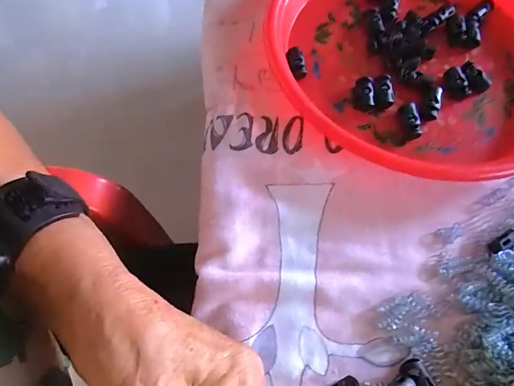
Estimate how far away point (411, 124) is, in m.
0.28
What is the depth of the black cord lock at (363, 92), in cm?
30.0
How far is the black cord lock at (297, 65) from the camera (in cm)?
31.1
